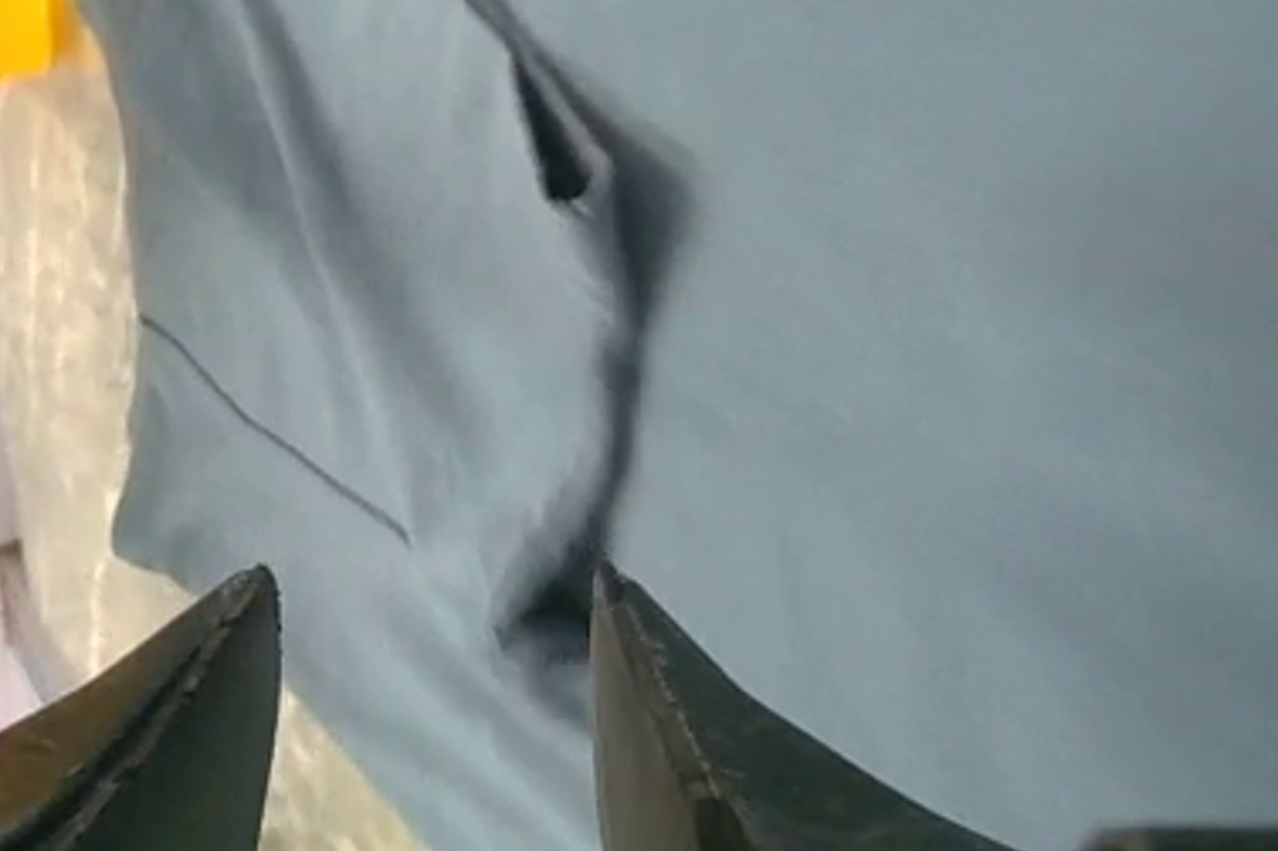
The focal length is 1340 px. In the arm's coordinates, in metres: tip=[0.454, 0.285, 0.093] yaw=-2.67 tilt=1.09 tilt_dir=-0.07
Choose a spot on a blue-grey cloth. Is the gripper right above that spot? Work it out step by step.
Blue-grey cloth: pixel (1049, 5)
Spot straight below the gripper: (904, 463)
Error right in the image ≈ 0.013 m
Error up in the image ≈ 0.062 m
Image right, in the arm's axes = (cos(yaw), sin(yaw)) = (cos(-2.67), sin(-2.67)) = (-0.891, -0.454)
Image up, in the arm's axes = (-sin(yaw), cos(yaw)) = (0.454, -0.891)
Move = error right * image right + error up * image up = 0.013 * (-0.891, -0.454) + 0.062 * (0.454, -0.891) = (0.017, -0.061) m
Goal = tip + move = (0.454, 0.285) + (0.017, -0.061) = (0.471, 0.224) m
Distance to move = sqrt(0.017^2 + (-0.061)^2) = 0.063 m
Lined up (within 0.02 m)? 0.063 >= 0.02, so no
